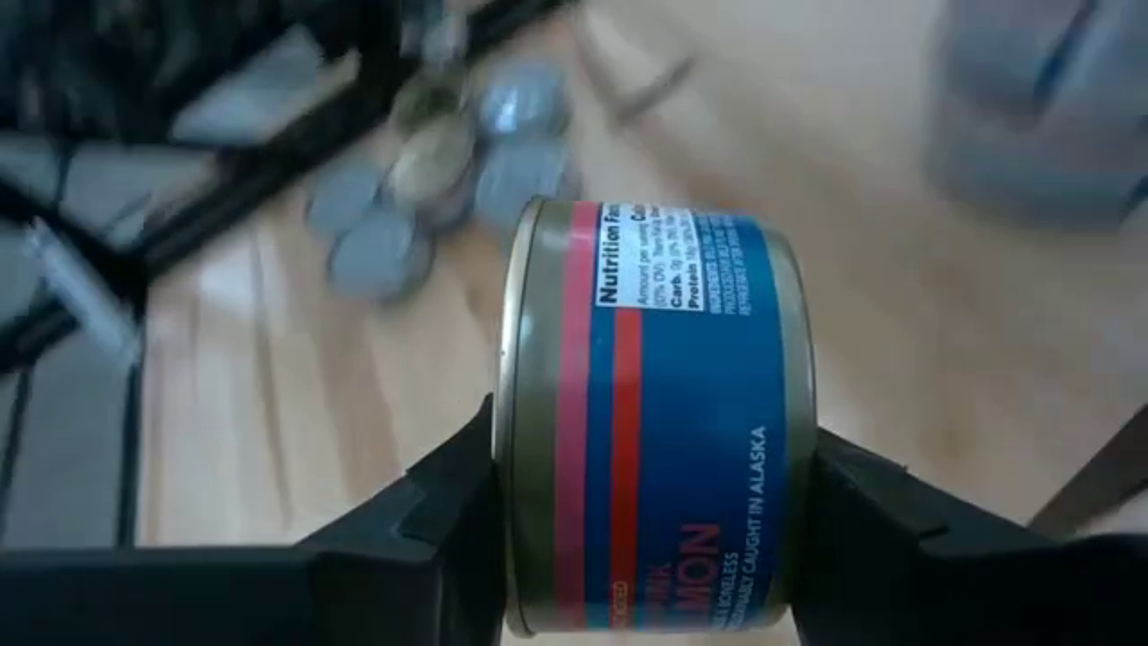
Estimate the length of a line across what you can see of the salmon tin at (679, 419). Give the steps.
Physical size ≈ 4.7 cm
Edge pixels: (492, 419), (815, 419)
Size in the image = 815 - 492 = 323 px
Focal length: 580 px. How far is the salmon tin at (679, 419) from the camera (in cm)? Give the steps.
Depth = focal length × physical size / size in the image = 580 × 4.7 / 323 = 8.4 cm
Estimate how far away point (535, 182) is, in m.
0.448
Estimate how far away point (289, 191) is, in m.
0.631
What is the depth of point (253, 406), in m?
0.482
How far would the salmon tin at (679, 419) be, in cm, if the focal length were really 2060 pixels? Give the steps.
Depth = focal length × physical size / size in the image = 2060 × 4.7 / 323 = 30.0 cm
